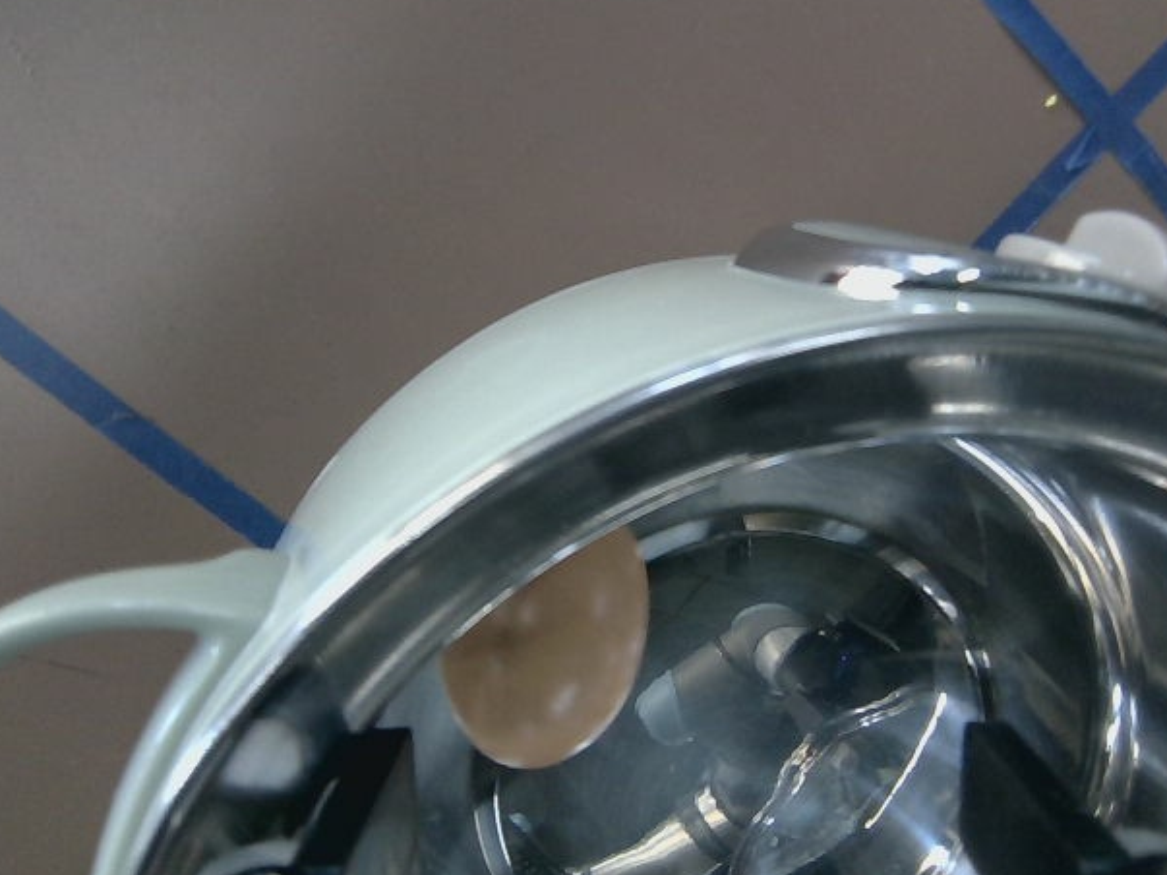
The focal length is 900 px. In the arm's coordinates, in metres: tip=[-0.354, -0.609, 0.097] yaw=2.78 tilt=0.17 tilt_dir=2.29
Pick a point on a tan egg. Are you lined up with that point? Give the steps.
Tan egg: at (538, 676)
Spot straight below the gripper: (605, 567)
Gap right in the image ≈ -0.024 m
Gap up in the image ≈ 0.008 m, after correcting for the viewing angle (in raw pixels, the point is below the landing spot)
Image right, in the arm's axes = (cos(yaw), sin(yaw)) = (cos(2.78), sin(2.78)) = (-0.935, 0.354)
Image up, in the arm's axes = (-sin(yaw), cos(yaw)) = (-0.354, -0.935)
Move = gap right × image right + gap up × image up = -0.024 × (-0.935, 0.354) + 0.008 × (-0.354, -0.935) = (0.020, -0.016) m
Target = tip + move = (-0.354, -0.609) + (0.020, -0.016) = (-0.334, -0.625) m
Length of the move = √(0.020² + (-0.016)²) = 0.026 m
Lined up (within 0.02 m)? 0.026 ≥ 0.02, so no
